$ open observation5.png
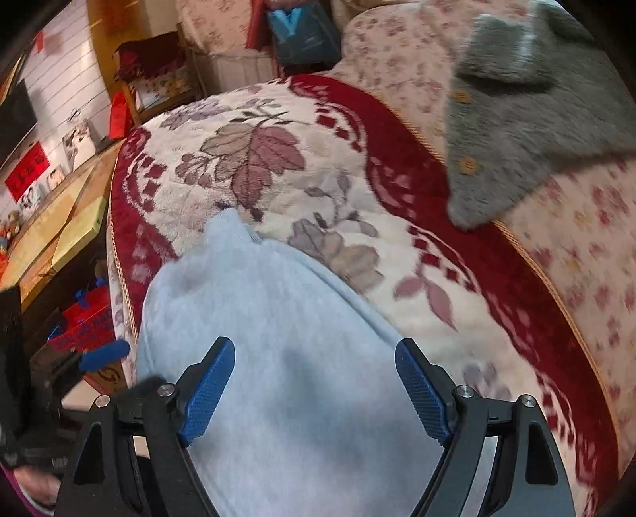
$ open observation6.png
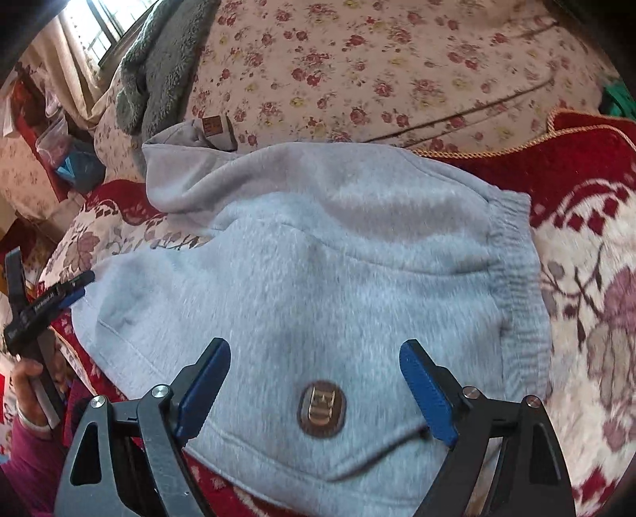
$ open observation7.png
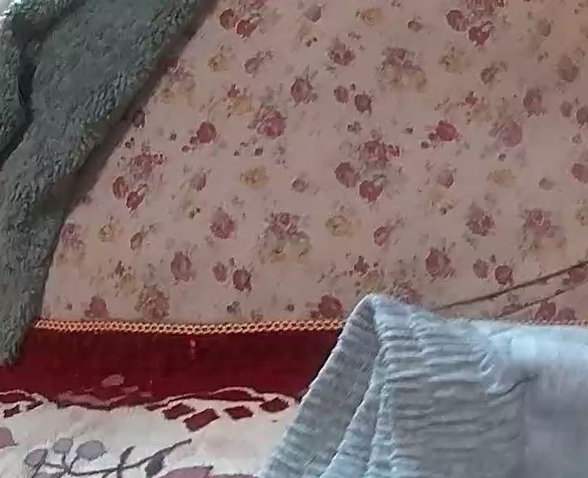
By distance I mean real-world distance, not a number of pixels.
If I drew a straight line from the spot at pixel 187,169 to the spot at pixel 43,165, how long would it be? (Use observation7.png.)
171 millimeters
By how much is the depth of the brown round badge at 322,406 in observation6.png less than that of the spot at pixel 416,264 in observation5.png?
150 millimeters
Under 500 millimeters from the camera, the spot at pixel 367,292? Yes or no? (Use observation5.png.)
Yes
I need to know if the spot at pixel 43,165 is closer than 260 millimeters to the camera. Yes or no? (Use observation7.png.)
No
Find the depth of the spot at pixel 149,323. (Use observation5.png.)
152 millimeters
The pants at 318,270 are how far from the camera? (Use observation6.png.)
182 millimeters
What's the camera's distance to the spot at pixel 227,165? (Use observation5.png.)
287 millimeters
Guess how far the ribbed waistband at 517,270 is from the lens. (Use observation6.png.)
137 millimeters
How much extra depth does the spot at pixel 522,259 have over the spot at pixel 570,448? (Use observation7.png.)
321 millimeters
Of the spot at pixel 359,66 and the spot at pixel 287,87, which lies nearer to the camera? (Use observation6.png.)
The spot at pixel 359,66
